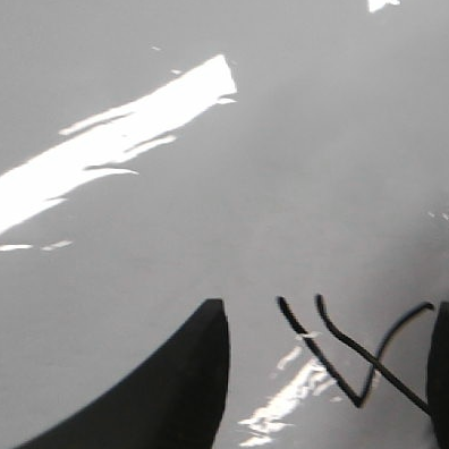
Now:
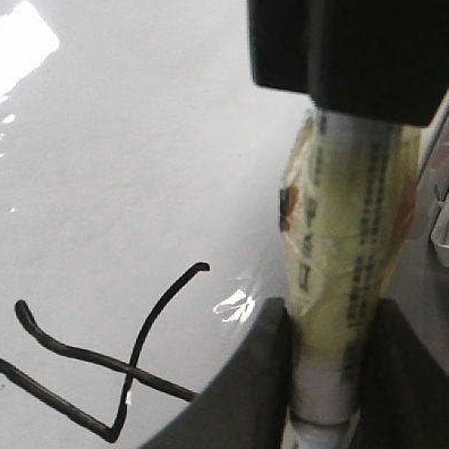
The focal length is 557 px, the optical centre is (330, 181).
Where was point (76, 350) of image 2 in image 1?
[346, 338]
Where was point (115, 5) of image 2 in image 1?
[400, 107]
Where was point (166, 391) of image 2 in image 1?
[395, 385]
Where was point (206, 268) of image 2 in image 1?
[431, 307]
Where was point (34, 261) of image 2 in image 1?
[330, 270]
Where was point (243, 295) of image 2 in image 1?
out of view
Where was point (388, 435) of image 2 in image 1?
on the gripper
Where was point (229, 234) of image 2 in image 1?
out of view
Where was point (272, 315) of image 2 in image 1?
on the gripper
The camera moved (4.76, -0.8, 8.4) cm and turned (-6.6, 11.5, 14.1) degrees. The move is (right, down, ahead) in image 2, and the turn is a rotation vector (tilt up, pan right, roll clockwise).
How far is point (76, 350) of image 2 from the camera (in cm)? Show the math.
Match in image 1: (346, 338)
Lens distortion: small
Corrected for the turn = (346, 338) rotated by (6.6, -11.5, -14.1) degrees = (265, 277)
Disparity in x = 265 - 76 = 189 px
Pixels from centre = 265 - 330 = -65 px
Depth = (focal length · move right - pixels from centre · move ahead) / disparity = (557 · 4.76 - (-65) · 8.4) / 189 = (2651.32 - (-546)) / 189 = 3197.32 / 189 = 16.9 cm
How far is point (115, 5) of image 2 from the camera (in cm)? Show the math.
Match in image 1: (400, 107)
Lens distortion: small
Corrected for the turn = (400, 107) rotated by (6.6, -11.5, -14.1) degrees = (260, 40)
Disparity in x = 260 - 115 = 145 px
Pixels from centre = 260 - 330 = -70 px
Depth = (focal length · move right - pixels from centre · move ahead) / disparity = (557 · 4.76 - (-70) · 8.4) / 145 = (2651.32 - (-588)) / 145 = 3239.32 / 145 = 22.3 cm
